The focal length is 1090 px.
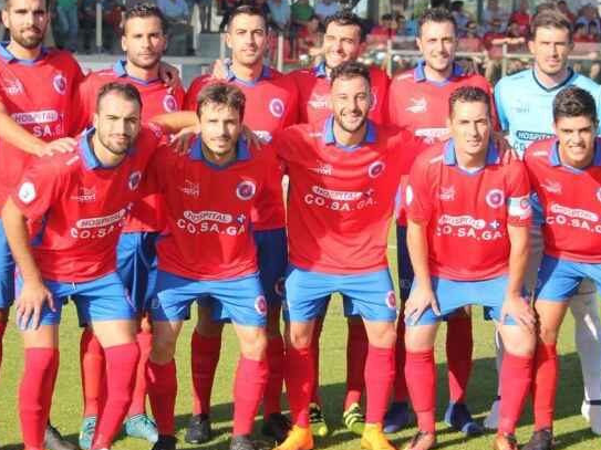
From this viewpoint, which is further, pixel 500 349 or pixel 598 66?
pixel 598 66

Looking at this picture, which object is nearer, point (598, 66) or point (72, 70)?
point (72, 70)

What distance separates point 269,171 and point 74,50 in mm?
15624

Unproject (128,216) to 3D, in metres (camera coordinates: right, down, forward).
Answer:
(-0.87, -0.05, 5.55)

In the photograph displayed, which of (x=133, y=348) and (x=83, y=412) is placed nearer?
(x=133, y=348)

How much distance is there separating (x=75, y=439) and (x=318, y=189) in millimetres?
1797

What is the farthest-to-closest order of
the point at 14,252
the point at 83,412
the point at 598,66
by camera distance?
the point at 598,66 > the point at 83,412 > the point at 14,252

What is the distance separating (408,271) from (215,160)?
4.45 feet

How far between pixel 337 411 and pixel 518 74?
2175mm

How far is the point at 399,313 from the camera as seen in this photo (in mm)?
6554

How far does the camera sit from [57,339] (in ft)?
16.6

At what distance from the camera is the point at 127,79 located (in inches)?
224

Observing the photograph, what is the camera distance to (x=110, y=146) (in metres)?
4.92

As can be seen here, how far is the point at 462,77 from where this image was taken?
20.0ft

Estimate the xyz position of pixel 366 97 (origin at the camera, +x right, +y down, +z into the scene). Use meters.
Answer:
(0.33, -0.63, 5.38)

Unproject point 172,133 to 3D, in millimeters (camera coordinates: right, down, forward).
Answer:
(-655, -469, 5563)

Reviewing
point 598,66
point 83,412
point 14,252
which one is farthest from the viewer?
point 598,66

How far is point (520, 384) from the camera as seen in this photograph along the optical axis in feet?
17.7

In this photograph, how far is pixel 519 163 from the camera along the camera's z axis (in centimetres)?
535

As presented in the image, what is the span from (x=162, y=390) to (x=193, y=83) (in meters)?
1.71

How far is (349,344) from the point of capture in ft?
20.0

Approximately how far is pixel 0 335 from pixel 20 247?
0.77m

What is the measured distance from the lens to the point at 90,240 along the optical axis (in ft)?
16.7
